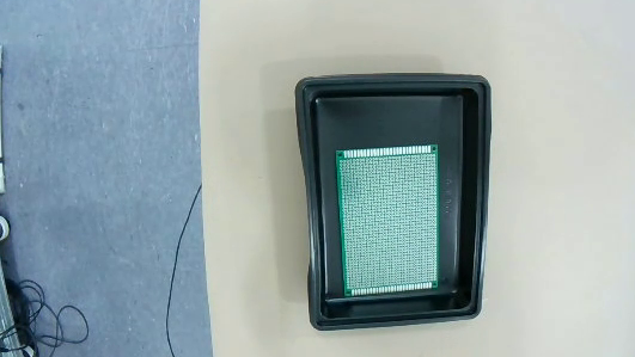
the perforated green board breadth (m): 0.08
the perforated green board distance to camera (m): 0.32
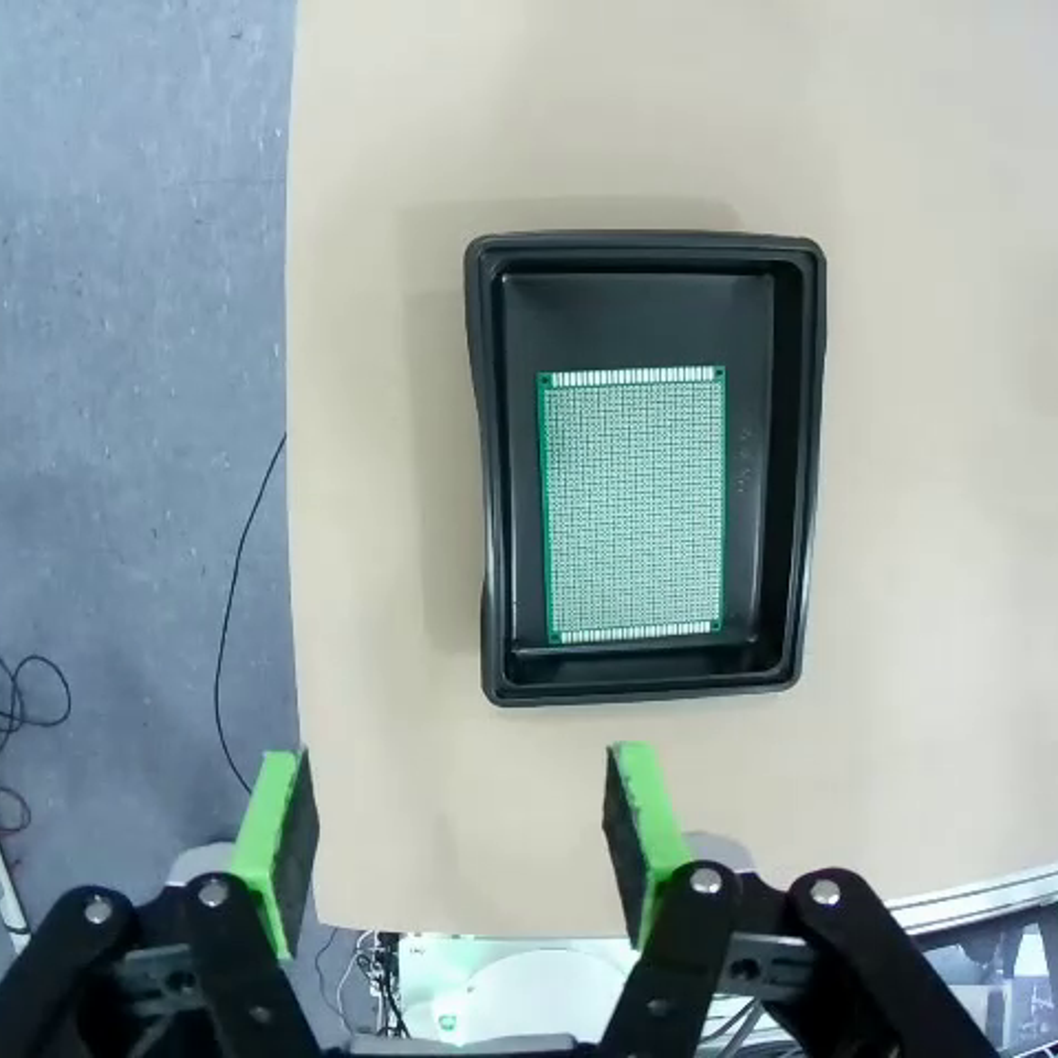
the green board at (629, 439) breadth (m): 0.08
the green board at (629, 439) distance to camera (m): 0.32
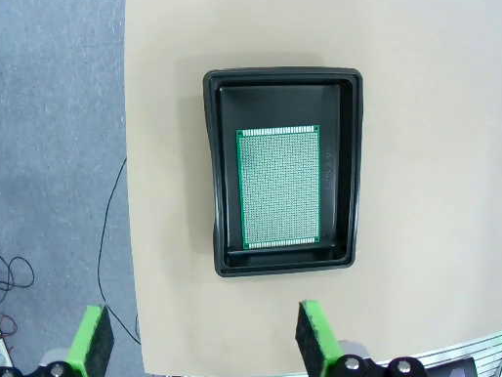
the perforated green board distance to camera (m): 0.32
